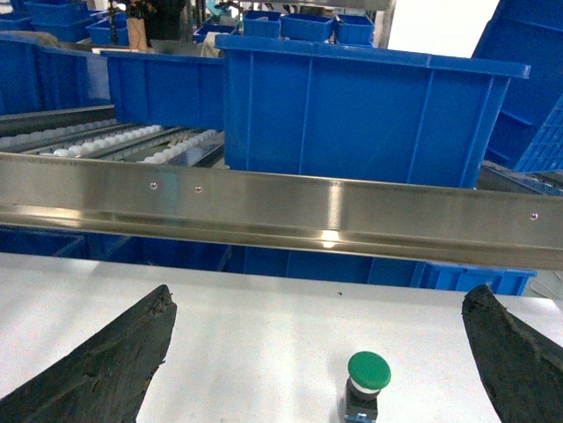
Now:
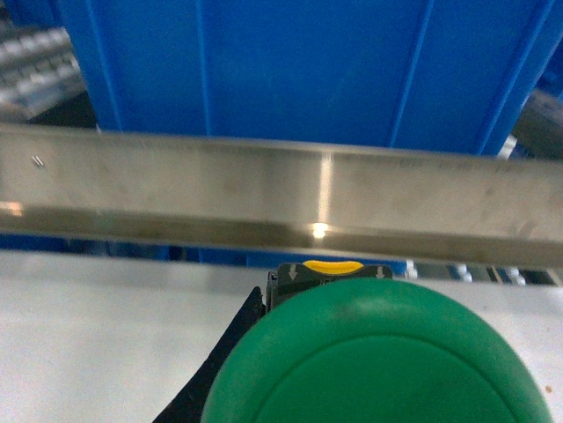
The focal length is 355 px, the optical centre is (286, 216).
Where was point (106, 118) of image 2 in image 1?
[237, 166]
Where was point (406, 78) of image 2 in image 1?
[414, 148]
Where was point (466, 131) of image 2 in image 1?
[450, 179]
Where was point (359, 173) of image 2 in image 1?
[389, 199]
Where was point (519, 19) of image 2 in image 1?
[471, 120]
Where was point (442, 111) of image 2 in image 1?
[435, 167]
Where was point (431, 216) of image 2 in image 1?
[433, 229]
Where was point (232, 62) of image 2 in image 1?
[318, 137]
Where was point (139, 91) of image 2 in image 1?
[262, 152]
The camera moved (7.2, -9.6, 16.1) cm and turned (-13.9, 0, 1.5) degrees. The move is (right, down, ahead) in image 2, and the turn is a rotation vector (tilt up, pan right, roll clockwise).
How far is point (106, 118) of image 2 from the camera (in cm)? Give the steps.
Same point in image 1: (237, 166)
Lens distortion: small
Without the rotation = (237, 166) rotated by (13.9, 0, -1.5) degrees = (231, 75)
Shift in x = 231 - 106 = 125 px
Pixels from centre = 231 - 286 = -55 px
Depth = (focal length * move right - pixels from centre * move ahead) / shift = (355 * 7.2 - (-55) * 16.1) / 125 = (2556 - (-885.5)) / 125 = 3441.5 / 125 = 27.5 cm
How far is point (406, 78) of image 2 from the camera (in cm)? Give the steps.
Same point in image 1: (414, 148)
Lens distortion: small
Without the rotation = (414, 148) rotated by (13.9, 0, -1.5) degrees = (421, 49)
Shift in y = 49 - 78 = -29 px
Pixels from centre = 49 - 216 = -167 px
Depth = (focal length * move down - pixels from centre * move ahead) / shift = (355 * (-9.6) - (-167) * 16.1) / (-29) = (-3408 - (-2688.7)) / (-29) = -719.3 / (-29) = 24.8 cm
